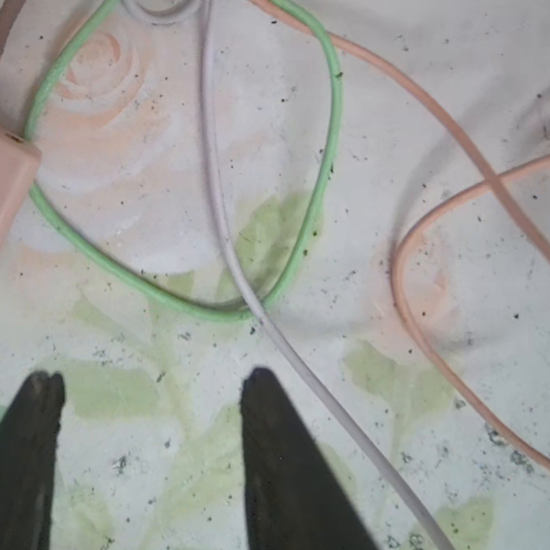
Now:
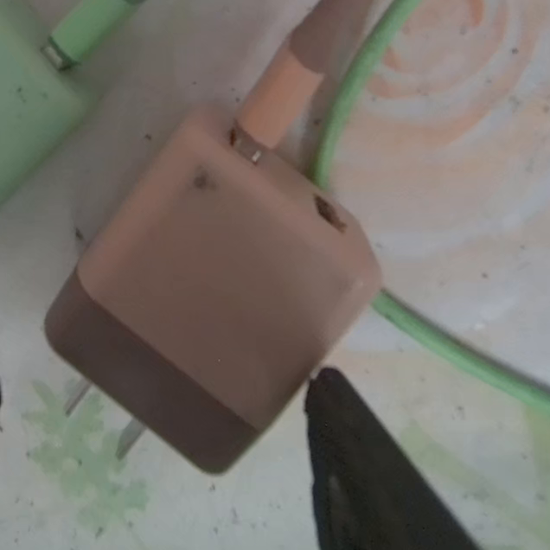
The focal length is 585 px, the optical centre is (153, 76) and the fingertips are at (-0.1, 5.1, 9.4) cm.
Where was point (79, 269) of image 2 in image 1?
out of view
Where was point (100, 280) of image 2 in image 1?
out of view
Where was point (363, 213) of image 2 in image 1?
[53, 166]
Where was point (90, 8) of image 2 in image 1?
out of view
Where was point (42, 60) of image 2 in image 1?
out of view
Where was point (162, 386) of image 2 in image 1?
out of view
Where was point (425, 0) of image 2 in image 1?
[90, 45]
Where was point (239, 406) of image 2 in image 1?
out of view
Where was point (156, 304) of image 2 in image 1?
out of view
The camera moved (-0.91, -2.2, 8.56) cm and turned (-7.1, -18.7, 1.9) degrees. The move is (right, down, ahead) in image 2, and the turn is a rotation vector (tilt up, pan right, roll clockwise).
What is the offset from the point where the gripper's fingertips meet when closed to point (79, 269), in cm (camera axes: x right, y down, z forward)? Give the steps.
Same point in image 1: out of view, so can't triangulate
Depth ≈ 10.1 cm
Right of the camera ≈ -1.3 cm
Down from the camera ≈ 3.1 cm
Offset = (right, down, depth) - fingertips = (-1.3, 3.1, 10.1) - (-0.1, 5.1, 9.4) = (-1.2, -2.0, 0.7) cm
Between the fingers? no
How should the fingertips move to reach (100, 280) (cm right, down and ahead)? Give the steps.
Same point in image 1: out of view, so can't triangulate
Depth ≈ 9.9 cm
Right of the camera ≈ -0.9 cm
Down from the camera ≈ 3.2 cm
Offset = (right, down, depth) - fingertips = (-0.9, 3.2, 9.9) - (-0.1, 5.1, 9.4) = (-0.8, -1.9, 0.5) cm
Between the fingers? maybe
